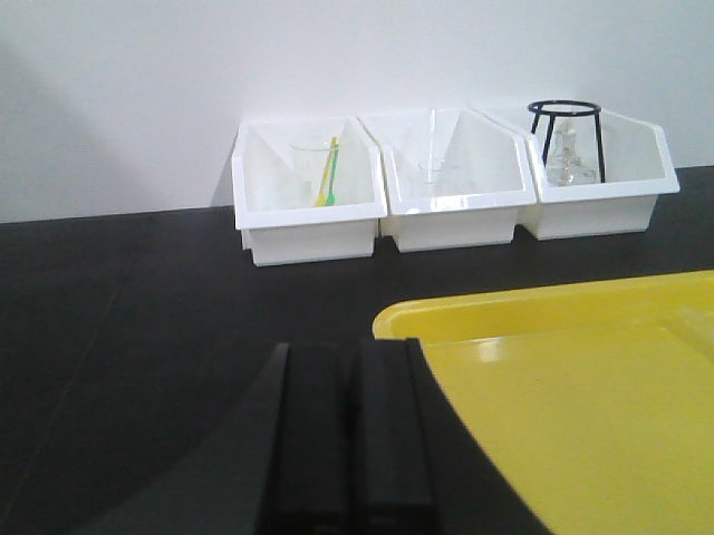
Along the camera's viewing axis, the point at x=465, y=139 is 0.731 metres out.
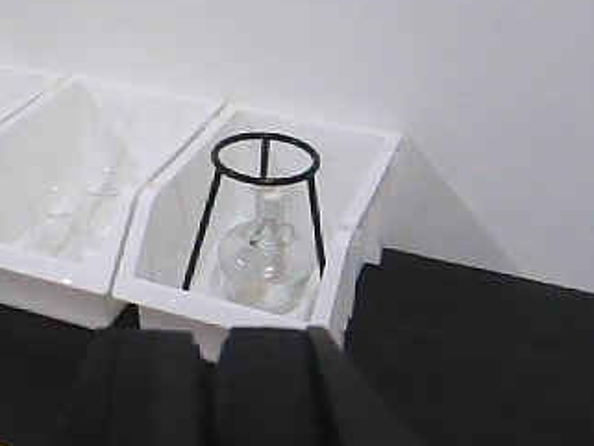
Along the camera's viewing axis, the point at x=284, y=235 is 0.700 metres out.
